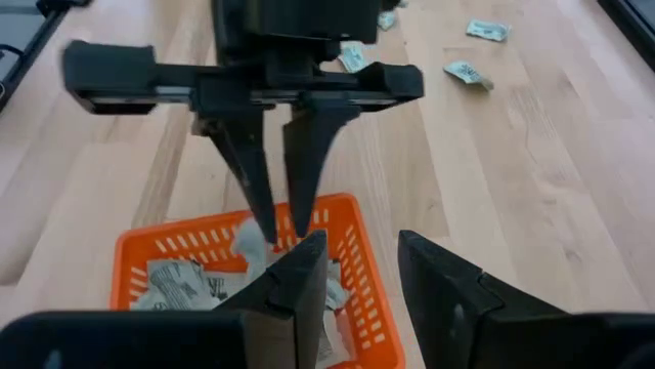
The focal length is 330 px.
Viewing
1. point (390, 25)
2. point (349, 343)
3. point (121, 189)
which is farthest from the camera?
point (390, 25)

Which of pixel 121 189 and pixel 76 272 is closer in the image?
pixel 76 272

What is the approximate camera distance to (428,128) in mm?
335

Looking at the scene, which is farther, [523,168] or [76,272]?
[523,168]

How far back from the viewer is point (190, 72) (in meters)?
0.15

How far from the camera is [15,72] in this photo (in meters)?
0.34

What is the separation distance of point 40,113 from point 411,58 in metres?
0.39

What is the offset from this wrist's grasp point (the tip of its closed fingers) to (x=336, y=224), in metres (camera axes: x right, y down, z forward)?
(-0.006, 0.009, 0.131)

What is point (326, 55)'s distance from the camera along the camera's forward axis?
17.1 centimetres

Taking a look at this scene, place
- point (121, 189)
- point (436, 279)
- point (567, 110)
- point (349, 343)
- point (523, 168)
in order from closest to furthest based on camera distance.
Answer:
point (436, 279) → point (349, 343) → point (121, 189) → point (523, 168) → point (567, 110)

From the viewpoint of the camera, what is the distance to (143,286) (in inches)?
8.14

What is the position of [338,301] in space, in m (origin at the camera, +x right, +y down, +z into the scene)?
(0.006, 0.077, 0.222)

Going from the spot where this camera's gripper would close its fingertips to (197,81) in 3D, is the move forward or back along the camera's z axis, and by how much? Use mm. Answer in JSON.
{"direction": "forward", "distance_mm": 41}

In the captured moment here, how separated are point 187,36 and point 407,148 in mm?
292

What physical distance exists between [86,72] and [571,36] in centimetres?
53.5

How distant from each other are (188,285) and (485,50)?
0.41m

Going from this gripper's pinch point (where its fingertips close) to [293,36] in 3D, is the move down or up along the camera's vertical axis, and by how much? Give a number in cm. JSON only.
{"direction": "up", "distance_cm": 7.5}

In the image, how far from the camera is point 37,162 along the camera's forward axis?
29.2 centimetres

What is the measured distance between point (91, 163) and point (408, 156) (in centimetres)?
28.9

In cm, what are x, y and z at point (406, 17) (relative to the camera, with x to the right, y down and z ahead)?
(10.2, -22.2, 43.3)

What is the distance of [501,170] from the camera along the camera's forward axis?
312mm

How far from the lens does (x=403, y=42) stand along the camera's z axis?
0.41 metres

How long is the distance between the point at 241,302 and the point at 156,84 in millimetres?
116

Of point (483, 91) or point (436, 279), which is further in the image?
point (483, 91)

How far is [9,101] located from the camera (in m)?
0.33

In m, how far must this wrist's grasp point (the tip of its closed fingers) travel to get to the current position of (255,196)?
0.08

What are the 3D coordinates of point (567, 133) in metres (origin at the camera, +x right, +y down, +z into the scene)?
(0.247, -0.055, 0.341)
